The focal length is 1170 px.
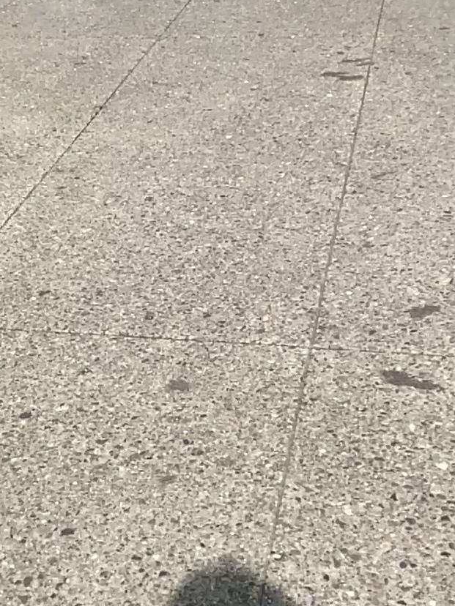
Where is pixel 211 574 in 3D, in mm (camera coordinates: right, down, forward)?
(-32, 541, 2315)

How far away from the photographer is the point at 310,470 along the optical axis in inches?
104

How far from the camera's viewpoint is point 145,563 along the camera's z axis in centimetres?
235

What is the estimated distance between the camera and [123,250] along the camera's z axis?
3.78m

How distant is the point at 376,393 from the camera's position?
292cm

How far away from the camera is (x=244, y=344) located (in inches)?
125

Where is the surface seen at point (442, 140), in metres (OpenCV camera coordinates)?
(0.82, -0.62, 4.60)

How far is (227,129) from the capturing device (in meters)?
4.81

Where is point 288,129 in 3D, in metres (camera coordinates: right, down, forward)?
(0.24, -0.70, 4.78)

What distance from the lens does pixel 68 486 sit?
102 inches

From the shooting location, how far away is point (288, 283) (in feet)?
11.5

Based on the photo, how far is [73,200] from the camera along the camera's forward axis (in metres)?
4.17
